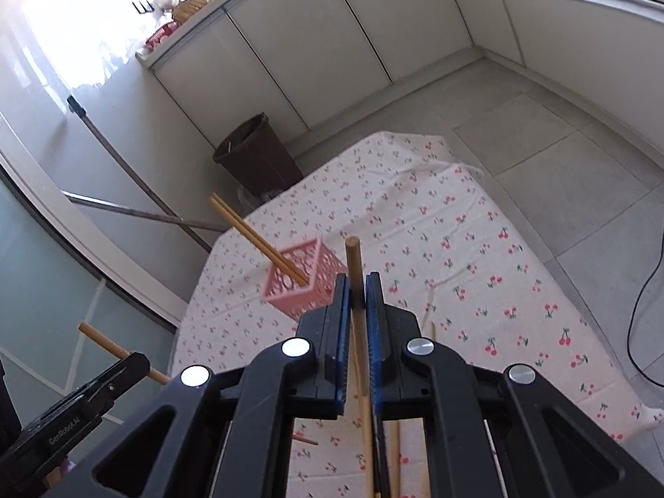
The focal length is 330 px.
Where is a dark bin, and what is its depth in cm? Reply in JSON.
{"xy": [253, 152], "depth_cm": 106.3}
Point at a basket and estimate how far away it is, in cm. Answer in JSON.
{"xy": [321, 295], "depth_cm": 33.1}
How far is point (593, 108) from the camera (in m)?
0.69
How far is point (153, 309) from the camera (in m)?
0.55
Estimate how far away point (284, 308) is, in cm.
35.2
